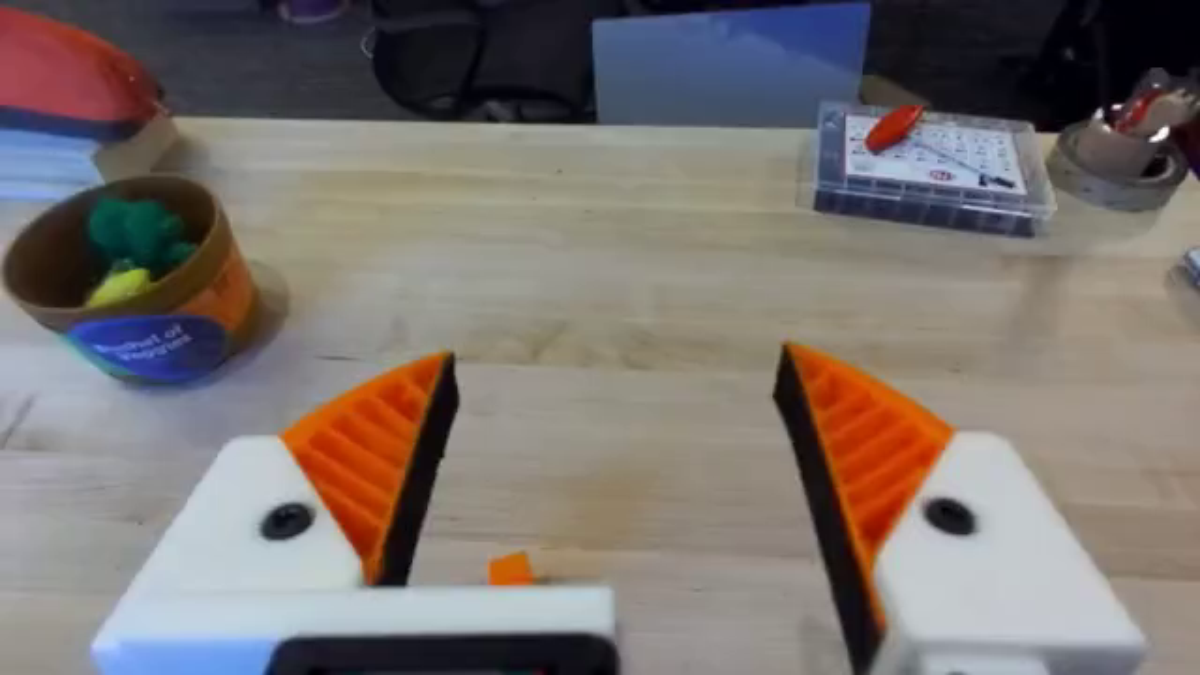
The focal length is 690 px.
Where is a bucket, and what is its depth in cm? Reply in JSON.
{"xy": [156, 338], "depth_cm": 45.9}
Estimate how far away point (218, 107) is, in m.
2.545
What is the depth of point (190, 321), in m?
0.469
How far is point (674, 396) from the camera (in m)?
0.490
